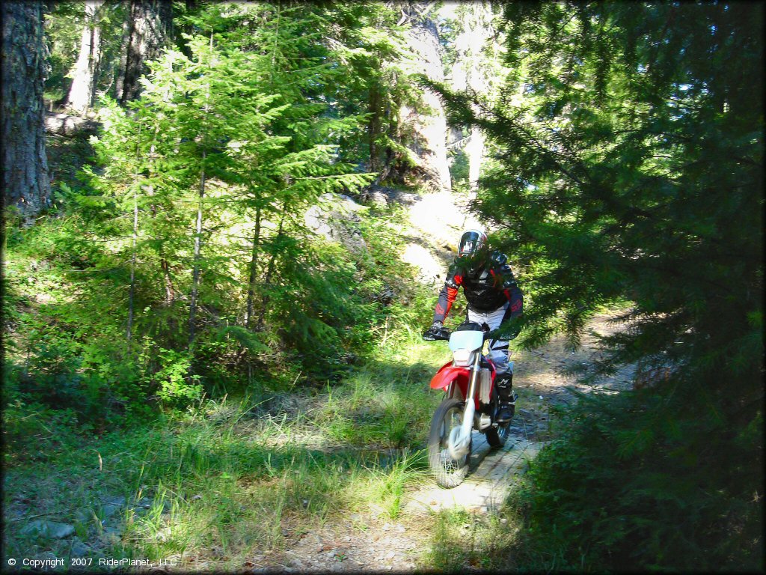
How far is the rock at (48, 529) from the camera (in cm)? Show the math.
Opposite edges: (26, 525), (73, 534)
Actual size ≈ 32.8 cm
Apparent size = sqrt((73 - 26)^2 + (534 - 525)^2) = 48 px
Focal length ≈ 540 px
Depth = focal length * actual size / apparent size = 540 * 32.8 / 48 = 369.0 cm
